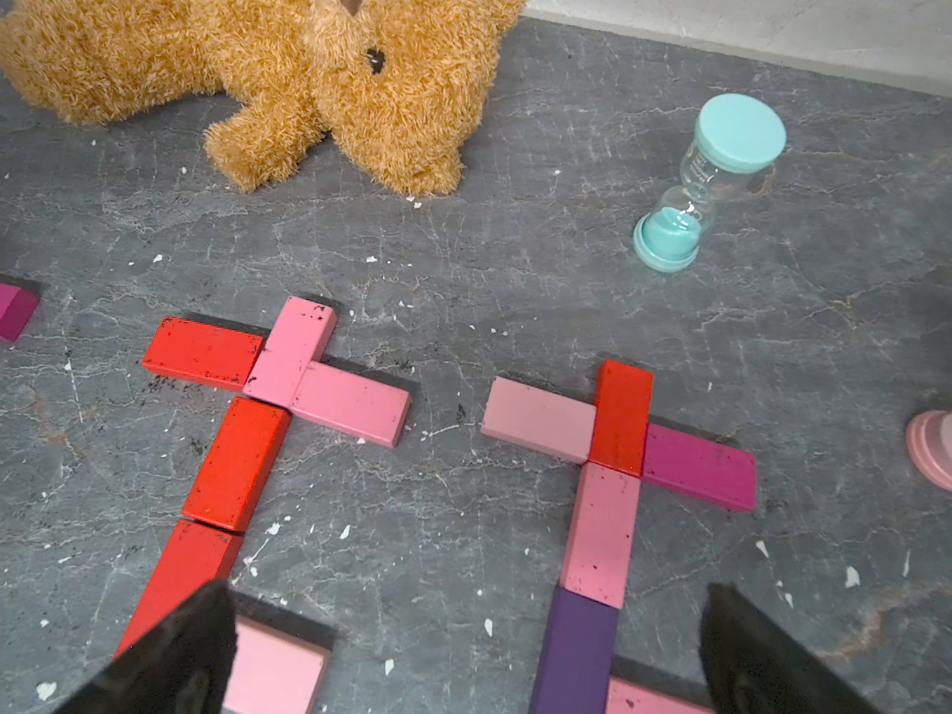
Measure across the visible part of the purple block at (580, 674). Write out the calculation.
Actual size ≈ 3.3 cm
Edge pixels: (537, 667), (609, 679)
Size in the image = √((609 − 537)² + (679 − 667)²) = 73 px
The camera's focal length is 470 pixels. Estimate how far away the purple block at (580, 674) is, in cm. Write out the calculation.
Depth = focal length × actual size / size in the image = 470 × 3.3 / 73 = 21.2 cm
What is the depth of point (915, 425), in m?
0.277
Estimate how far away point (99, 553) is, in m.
0.239
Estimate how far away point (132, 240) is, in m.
0.310
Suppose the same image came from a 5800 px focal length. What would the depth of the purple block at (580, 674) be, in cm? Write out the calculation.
Depth = focal length × actual size / size in the image = 5800 × 3.3 / 73 = 262.2 cm
